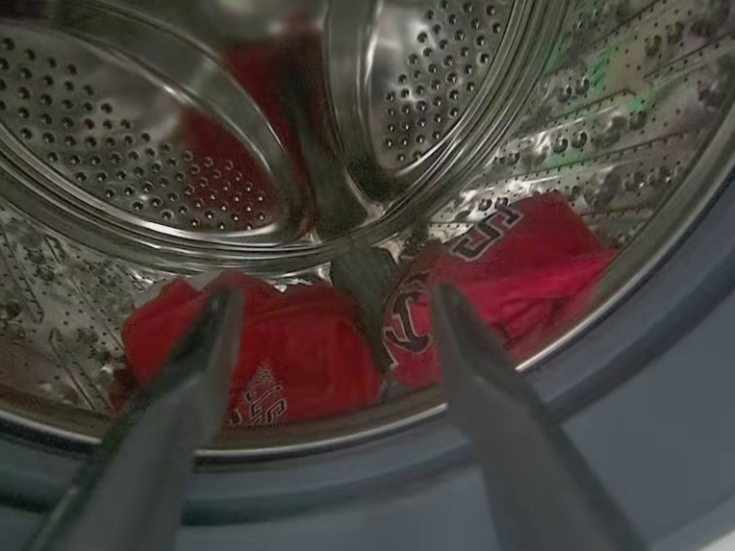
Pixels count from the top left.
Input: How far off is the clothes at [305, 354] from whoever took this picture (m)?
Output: 0.329 metres
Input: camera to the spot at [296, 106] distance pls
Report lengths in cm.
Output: 44.6 centimetres
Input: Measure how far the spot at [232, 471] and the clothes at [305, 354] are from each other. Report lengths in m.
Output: 0.132 metres
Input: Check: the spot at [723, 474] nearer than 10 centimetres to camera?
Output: No
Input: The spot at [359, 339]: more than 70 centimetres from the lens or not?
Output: No
